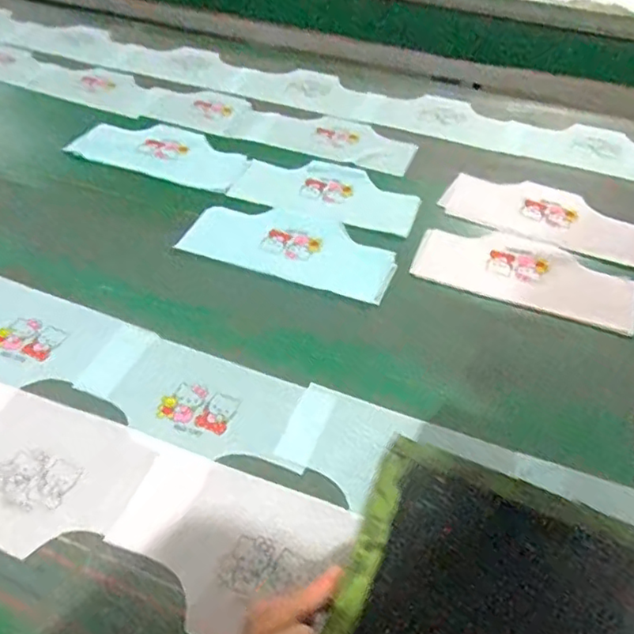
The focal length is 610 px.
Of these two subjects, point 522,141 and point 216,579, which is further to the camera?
point 522,141

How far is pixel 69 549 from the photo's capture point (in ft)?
1.875

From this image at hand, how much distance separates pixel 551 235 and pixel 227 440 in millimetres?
581

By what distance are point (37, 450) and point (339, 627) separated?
36.7 cm

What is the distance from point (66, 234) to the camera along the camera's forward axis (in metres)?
1.177

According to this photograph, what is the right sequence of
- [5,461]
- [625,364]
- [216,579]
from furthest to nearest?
[625,364]
[5,461]
[216,579]

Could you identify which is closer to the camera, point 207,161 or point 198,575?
point 198,575

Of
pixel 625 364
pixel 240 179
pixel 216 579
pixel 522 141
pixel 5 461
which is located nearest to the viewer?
pixel 216 579

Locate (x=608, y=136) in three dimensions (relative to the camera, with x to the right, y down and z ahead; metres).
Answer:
(0.528, -0.327, 1.098)

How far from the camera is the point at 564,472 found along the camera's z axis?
2.047 ft

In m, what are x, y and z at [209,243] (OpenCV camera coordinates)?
(-0.157, -0.107, 0.885)

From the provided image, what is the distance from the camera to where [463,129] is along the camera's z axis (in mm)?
1167

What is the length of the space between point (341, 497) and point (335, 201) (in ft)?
1.667

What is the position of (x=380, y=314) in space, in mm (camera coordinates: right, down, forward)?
(84, -4, 797)

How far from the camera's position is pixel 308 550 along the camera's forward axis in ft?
1.872

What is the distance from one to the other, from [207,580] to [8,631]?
179 millimetres

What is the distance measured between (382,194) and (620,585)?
0.661 m

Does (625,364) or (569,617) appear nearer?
(569,617)

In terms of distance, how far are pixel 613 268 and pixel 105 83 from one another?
1040mm

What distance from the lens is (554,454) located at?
64.3 centimetres

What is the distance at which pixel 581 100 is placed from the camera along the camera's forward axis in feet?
4.956

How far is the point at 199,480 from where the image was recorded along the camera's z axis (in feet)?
2.015

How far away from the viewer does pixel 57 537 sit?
1.884ft
